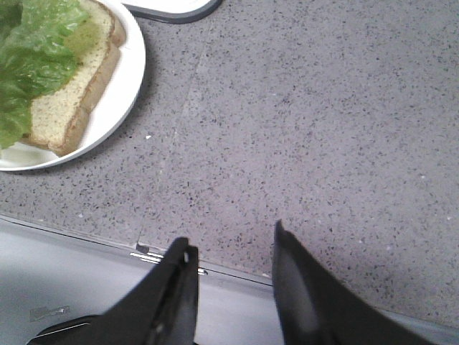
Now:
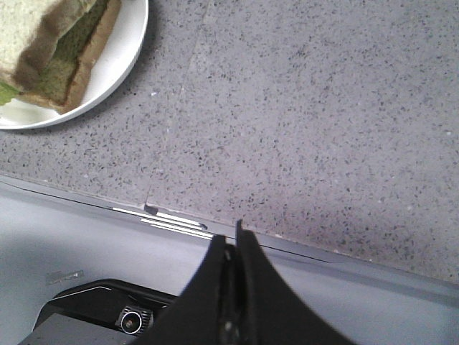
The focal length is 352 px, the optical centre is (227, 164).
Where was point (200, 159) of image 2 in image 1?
[191, 199]
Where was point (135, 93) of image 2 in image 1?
[130, 136]
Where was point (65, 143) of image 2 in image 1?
[62, 183]
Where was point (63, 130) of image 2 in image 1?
[60, 171]
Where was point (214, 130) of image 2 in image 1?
[205, 172]
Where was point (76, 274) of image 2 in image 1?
[61, 310]
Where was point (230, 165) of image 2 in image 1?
[219, 205]
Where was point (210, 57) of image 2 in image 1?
[202, 103]
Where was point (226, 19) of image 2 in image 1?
[217, 68]
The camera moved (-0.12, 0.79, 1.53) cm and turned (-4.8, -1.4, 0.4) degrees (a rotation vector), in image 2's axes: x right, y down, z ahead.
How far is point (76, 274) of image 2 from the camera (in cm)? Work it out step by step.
In image 1: (61, 310)
Lens distortion: small
Corrected for the turn = (61, 310) rotated by (4.8, 1.4, -0.4) degrees = (77, 276)
Disparity in y = 276 - 274 = 2 px, too small to triangulate
Depth ≈ 95.7 cm
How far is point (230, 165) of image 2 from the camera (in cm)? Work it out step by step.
In image 1: (219, 205)
Lens distortion: small
Corrected for the turn = (219, 205) rotated by (4.8, 1.4, -0.4) degrees = (228, 175)
Disparity in y = 175 - 165 = 10 px
Pixels from centre = 175 - 164 = 11 px
Depth = (focal length * move down - pixels from centre * move ahead) / disparity = (352 * 0.79 - 11 * 1.53) / 10 = (278.08 - 16.83) / 10 = 261.25 / 10 = 26.1 cm
